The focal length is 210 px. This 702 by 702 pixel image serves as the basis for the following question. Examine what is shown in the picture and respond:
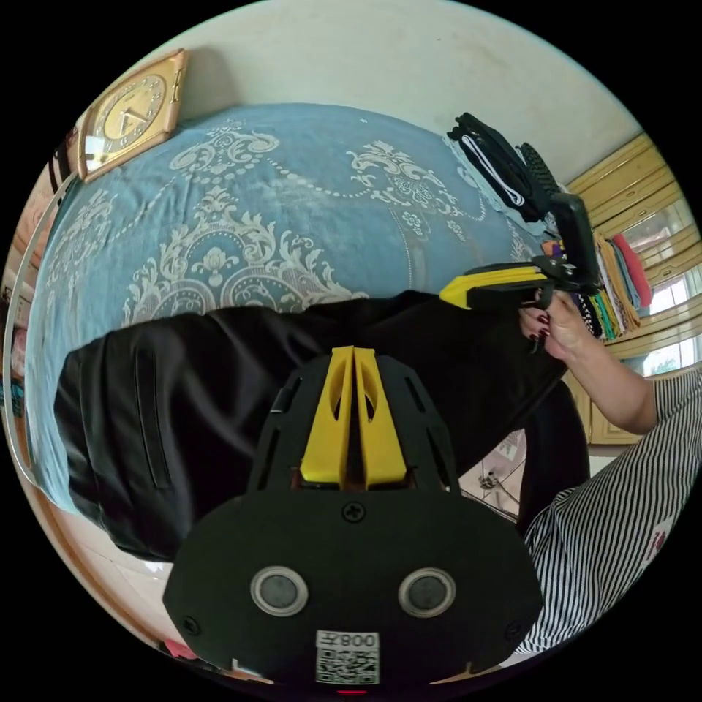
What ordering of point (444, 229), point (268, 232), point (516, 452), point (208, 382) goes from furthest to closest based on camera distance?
1. point (516, 452)
2. point (444, 229)
3. point (268, 232)
4. point (208, 382)

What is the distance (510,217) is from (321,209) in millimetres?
769

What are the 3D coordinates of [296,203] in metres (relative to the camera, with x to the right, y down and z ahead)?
(-0.105, -0.285, 0.307)

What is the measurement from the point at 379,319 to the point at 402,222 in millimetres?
247

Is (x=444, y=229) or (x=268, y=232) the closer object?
(x=268, y=232)

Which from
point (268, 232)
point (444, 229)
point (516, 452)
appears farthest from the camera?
point (516, 452)

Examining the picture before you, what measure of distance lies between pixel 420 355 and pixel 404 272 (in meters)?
0.156

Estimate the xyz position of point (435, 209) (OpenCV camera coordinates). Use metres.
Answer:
(0.206, -0.373, 0.412)

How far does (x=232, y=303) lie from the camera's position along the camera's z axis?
0.255 m

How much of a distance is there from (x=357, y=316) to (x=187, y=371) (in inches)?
8.86

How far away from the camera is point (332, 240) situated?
1.033 ft

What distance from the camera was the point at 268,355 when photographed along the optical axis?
0.218 meters

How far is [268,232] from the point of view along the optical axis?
28.5 centimetres

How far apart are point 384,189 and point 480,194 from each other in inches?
18.80

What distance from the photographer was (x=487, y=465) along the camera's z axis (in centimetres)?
116.7

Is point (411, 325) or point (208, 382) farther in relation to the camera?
point (411, 325)

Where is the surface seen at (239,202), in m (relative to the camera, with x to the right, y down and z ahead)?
(-0.210, -0.287, 0.277)

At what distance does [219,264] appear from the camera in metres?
0.256

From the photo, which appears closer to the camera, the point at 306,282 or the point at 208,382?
the point at 208,382

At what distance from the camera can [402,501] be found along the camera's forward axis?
0.162 feet

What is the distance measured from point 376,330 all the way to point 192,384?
0.241m

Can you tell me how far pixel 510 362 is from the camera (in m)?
0.368

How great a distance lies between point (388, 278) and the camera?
1.090ft
